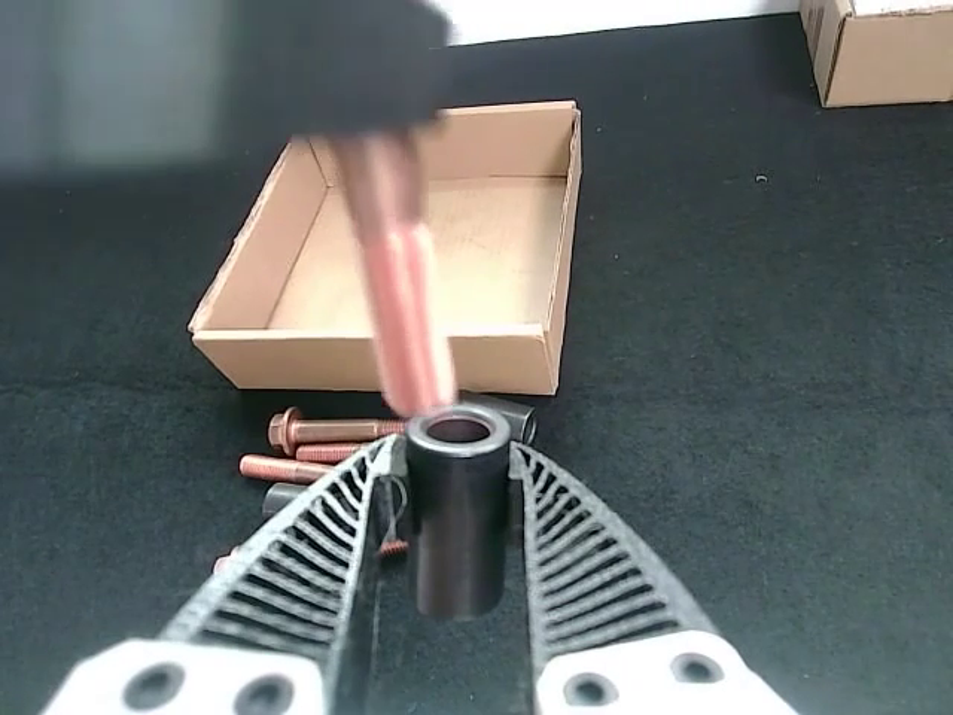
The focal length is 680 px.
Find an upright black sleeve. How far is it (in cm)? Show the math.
Position in the image: (457, 514)
Edges: (457, 406), (467, 619)
Size in pixels = sqrt((467 - 457)^2 + (619 - 406)^2) = 213 px
True size: about 4.0 cm
Depth = focal length * true size / size in pixels = 680 * 4.0 / 213 = 12.8 cm
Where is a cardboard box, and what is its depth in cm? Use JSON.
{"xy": [316, 361], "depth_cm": 30.0}
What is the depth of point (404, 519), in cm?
12.3
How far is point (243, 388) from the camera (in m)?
0.332
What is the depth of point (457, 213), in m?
0.384
